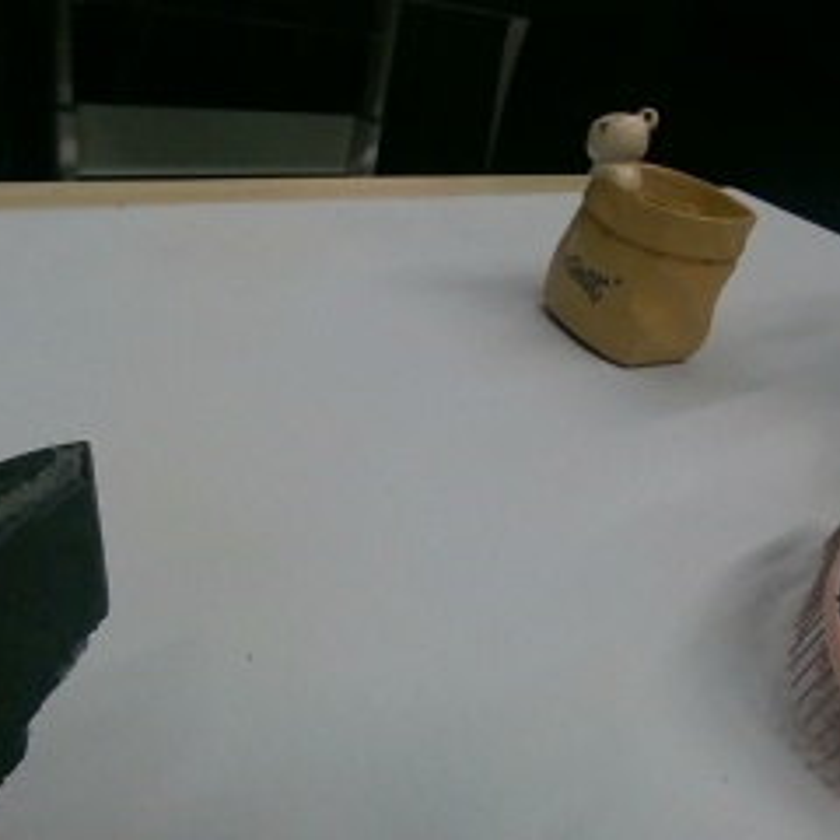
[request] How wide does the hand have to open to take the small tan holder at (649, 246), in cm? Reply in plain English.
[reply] The estimated width of the small tan holder at (649, 246) is 7.7 cm.
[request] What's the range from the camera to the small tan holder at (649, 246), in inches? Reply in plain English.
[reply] Measured from the camera, the small tan holder at (649, 246) is 13.1 in away.
